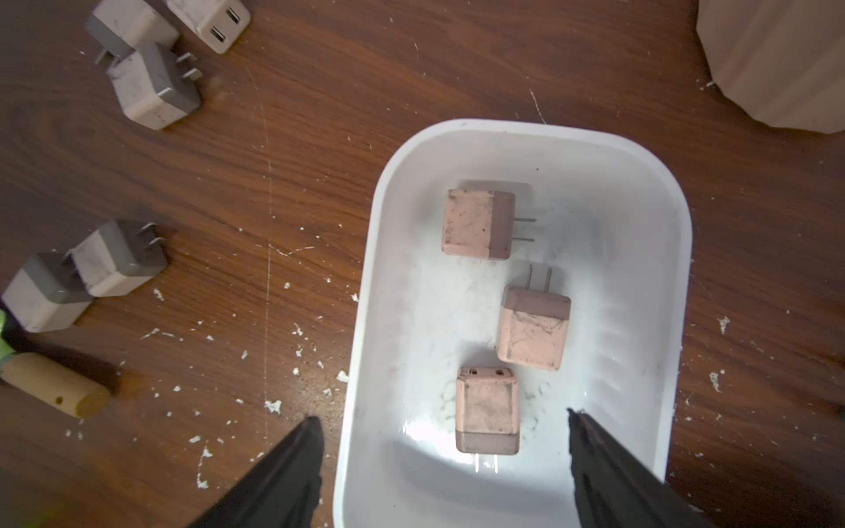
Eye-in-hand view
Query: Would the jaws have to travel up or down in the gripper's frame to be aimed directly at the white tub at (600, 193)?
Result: up
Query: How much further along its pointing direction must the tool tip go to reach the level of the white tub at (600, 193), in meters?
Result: 0.136 m
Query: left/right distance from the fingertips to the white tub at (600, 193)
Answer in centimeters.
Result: right 10.8 cm
